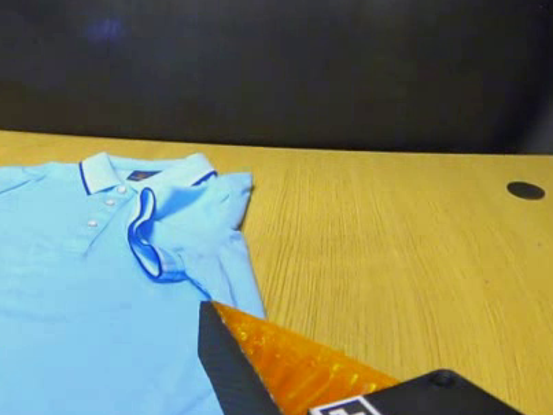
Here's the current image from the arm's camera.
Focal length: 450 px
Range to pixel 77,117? It's roughly 639 mm from the lens.
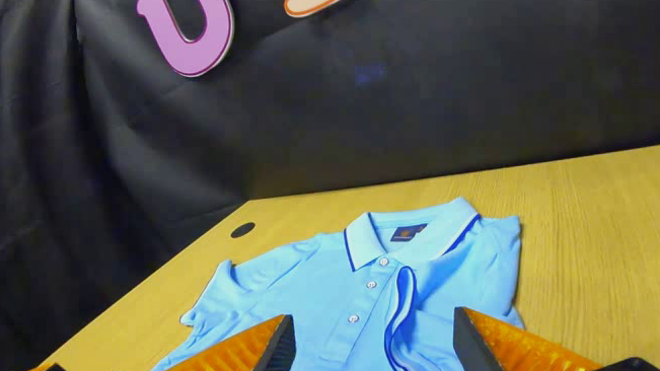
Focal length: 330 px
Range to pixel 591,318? It's roughly 160 mm from the lens.
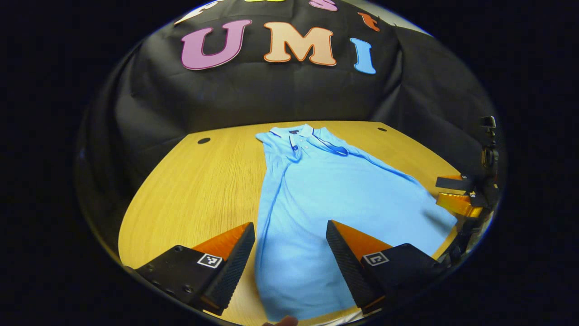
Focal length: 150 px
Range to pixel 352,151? It's roughly 377 mm from the lens.
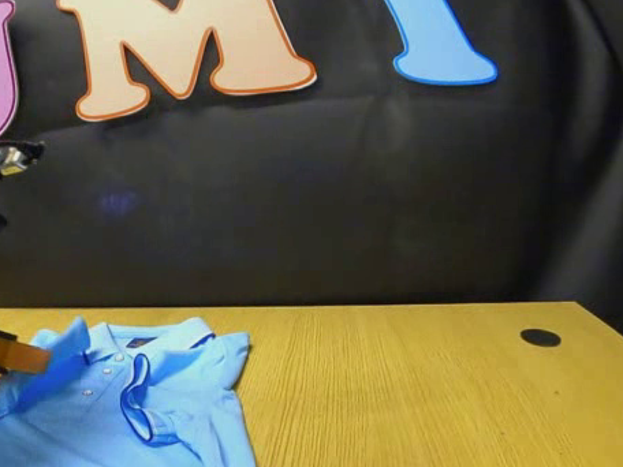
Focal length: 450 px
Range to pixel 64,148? It's roughly 589 mm from the lens.
